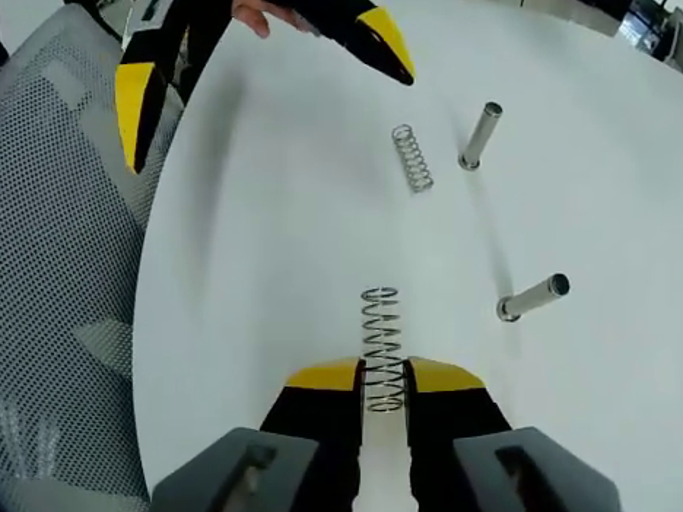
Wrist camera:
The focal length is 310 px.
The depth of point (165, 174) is 22 cm.
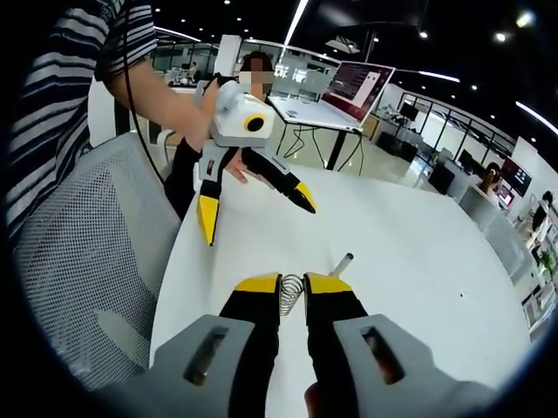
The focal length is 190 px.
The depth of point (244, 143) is 23 cm.
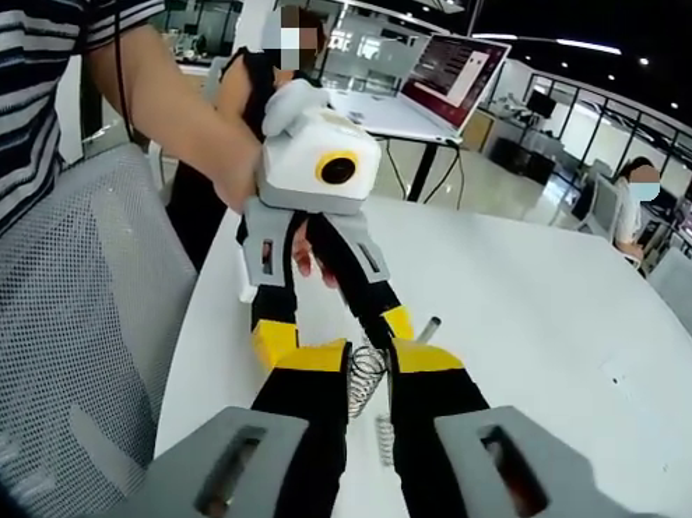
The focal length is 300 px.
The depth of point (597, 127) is 341 cm.
